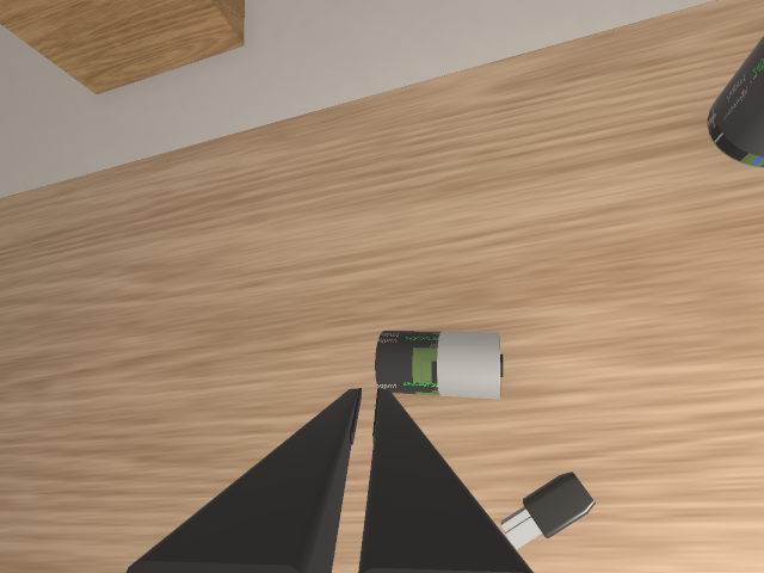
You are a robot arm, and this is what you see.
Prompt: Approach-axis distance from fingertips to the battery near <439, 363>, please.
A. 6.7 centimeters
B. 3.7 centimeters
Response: B

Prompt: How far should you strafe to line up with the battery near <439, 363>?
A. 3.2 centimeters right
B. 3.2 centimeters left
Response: A

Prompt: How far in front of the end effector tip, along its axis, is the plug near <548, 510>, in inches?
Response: 0.7 inches

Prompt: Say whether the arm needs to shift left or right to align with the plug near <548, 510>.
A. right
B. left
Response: A

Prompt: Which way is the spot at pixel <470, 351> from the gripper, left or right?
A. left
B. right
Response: B

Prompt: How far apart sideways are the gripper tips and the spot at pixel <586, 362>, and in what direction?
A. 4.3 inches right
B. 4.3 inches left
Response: A

